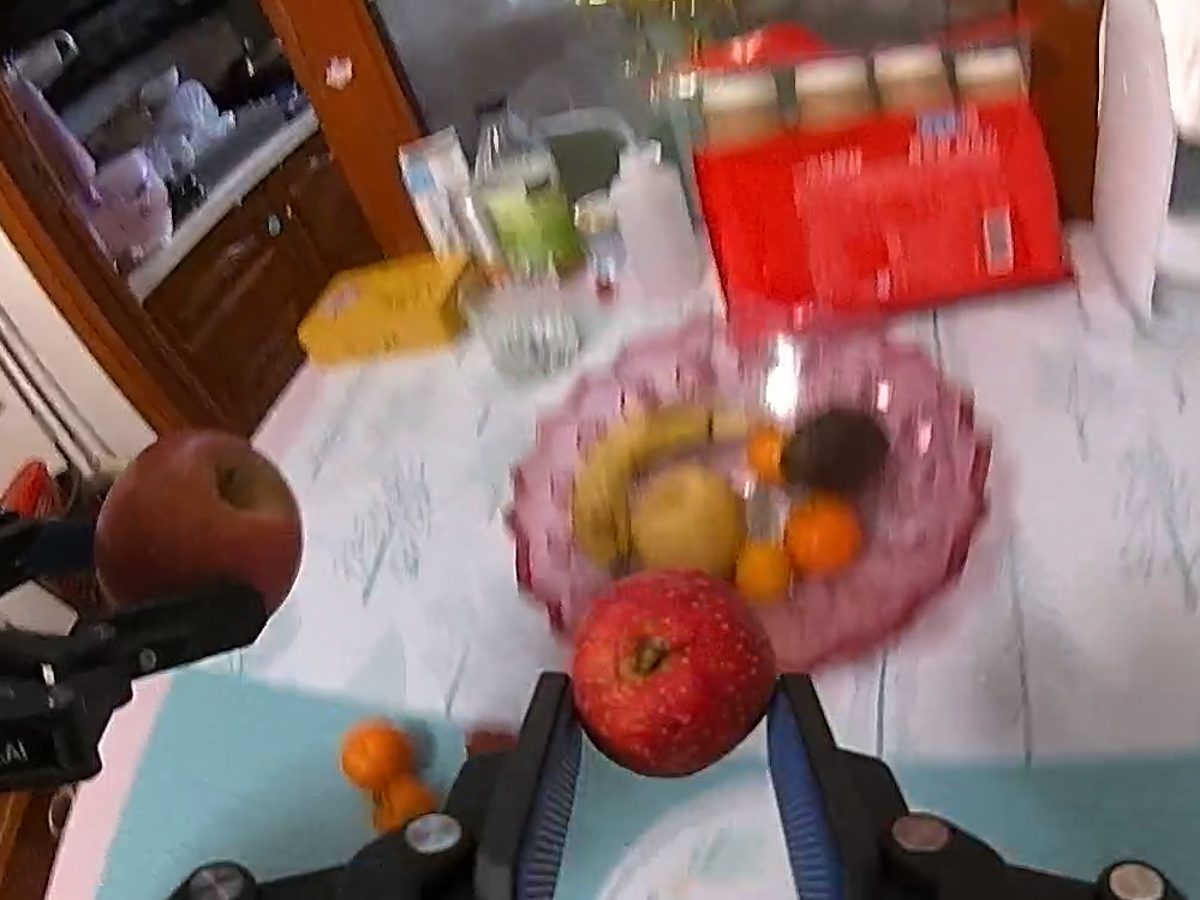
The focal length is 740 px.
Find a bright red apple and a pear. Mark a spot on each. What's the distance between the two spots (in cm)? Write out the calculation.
Bright red apple: pixel (674, 673), depth ~ 9.9 cm
Pear: pixel (690, 523), depth ~ 40.0 cm
Difference across the image ~ 1.5 cm
Depth difference = 40.0 - 9.9 = 30.1 cm
Total distance = sqrt(difference across the image**2 + depth difference**2) = sqrt(1.5**2 + 30.1**2) = 30.1 cm
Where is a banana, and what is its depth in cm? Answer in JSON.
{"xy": [630, 457], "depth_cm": 44.6}
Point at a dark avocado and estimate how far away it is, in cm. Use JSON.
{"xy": [834, 445], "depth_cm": 39.2}
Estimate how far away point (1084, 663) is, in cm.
35.4
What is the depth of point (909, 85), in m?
0.460
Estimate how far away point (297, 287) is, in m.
1.551
